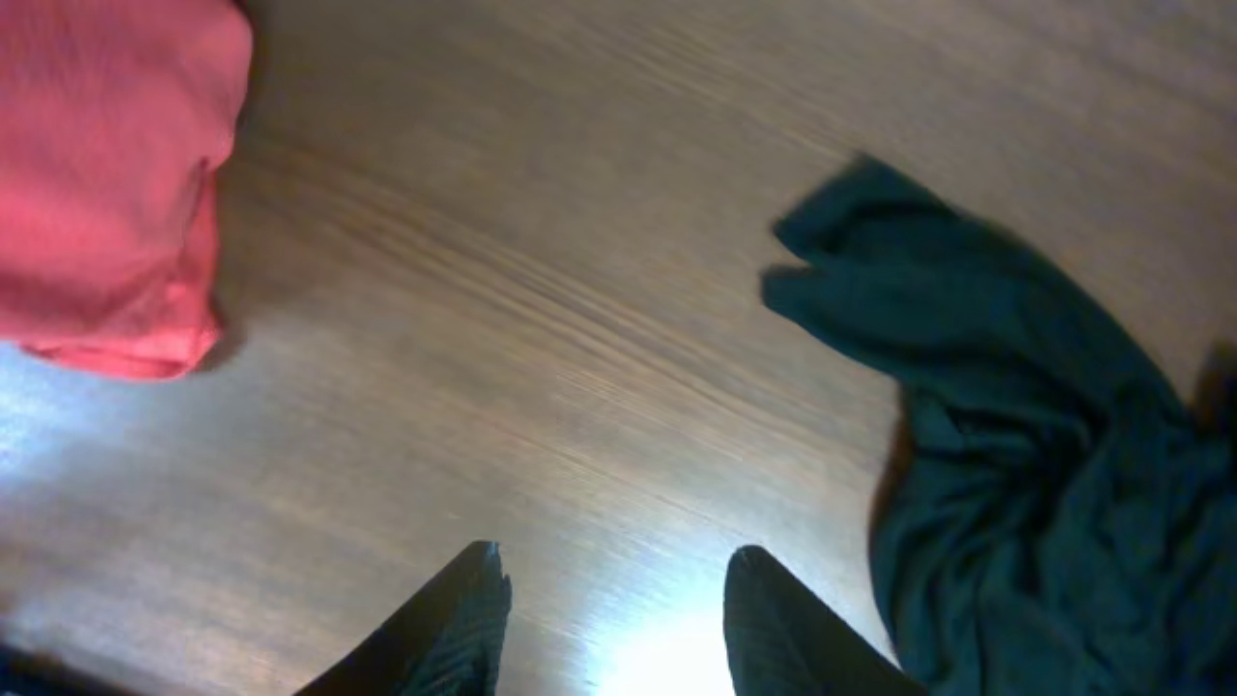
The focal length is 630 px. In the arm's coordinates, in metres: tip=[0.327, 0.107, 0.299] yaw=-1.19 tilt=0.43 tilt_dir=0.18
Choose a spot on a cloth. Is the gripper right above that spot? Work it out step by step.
Cloth: at (122, 68)
Going straight down, the gripper lands at: (572, 396)
Offset right in the picture ≈ -0.216 m
Offset up in the picture ≈ 0.164 m
Picture right, in the arm's axes = (cos(yaw), sin(yaw)) = (cos(-1.19), sin(-1.19)) = (0.372, -0.928)
Picture up, in the arm's axes = (-sin(yaw), cos(yaw)) = (0.928, 0.372)
Move = offset right × picture right + offset up × picture up = -0.216 × (0.372, -0.928) + 0.164 × (0.928, 0.372) = (0.072, 0.261) m
Goal = tip + move = (0.327, 0.107) + (0.072, 0.261) = (0.399, 0.368) m
Distance to move = √(0.072² + 0.261²) = 0.271 m
Lined up (within 0.02 m)? 0.271 ≥ 0.02, so no
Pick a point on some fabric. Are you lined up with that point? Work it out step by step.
Fabric: at (1054, 559)
Going straight down, the gripper lands at: (572, 396)
Offset right in the picture ≈ 0.293 m
Offset up in the picture ≈ -0.097 m
Picture right, in the arm's axes = (cos(yaw), sin(yaw)) = (cos(-1.19), sin(-1.19)) = (0.372, -0.928)
Picture up, in the arm's axes = (-sin(yaw), cos(yaw)) = (0.928, 0.372)
Move = offset right × picture right + offset up × picture up = 0.293 × (0.372, -0.928) + (-0.097) × (0.928, 0.372) = (0.019, -0.308) m
Goal = tip + move = (0.327, 0.107) + (0.019, -0.308) = (0.346, -0.201) m
Distance to move = √(0.019² + (-0.308)²) = 0.309 m
Lined up (within 0.02 m)? 0.309 ≥ 0.02, so no
